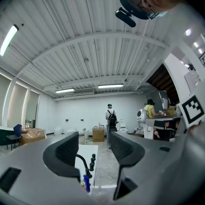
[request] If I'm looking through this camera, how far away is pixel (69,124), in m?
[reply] Approximately 3.664 metres.
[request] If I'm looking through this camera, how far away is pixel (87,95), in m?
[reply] Approximately 3.658 metres.
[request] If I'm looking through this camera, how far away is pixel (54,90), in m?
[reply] Approximately 3.107 metres.
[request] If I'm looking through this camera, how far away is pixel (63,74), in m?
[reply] Approximately 2.080 metres.
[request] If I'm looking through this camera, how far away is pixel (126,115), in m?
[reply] Approximately 3.793 metres.
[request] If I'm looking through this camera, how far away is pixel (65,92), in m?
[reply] Approximately 3.596 metres.
